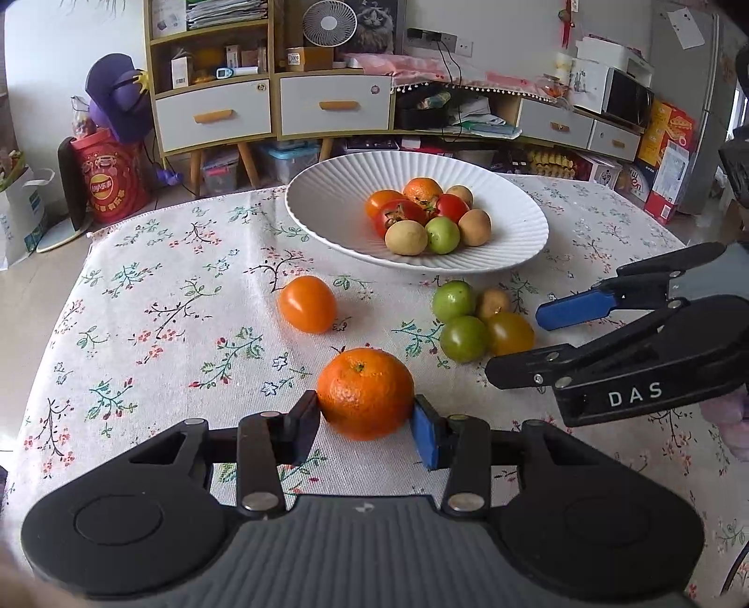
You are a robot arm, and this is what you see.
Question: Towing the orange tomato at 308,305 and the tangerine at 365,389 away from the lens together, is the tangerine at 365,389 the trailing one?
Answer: yes

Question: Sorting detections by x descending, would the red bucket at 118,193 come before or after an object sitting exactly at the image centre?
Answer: after

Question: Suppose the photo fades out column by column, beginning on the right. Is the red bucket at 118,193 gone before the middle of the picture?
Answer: no

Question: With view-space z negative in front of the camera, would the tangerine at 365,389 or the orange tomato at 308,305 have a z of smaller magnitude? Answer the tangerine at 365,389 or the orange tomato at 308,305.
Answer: the tangerine

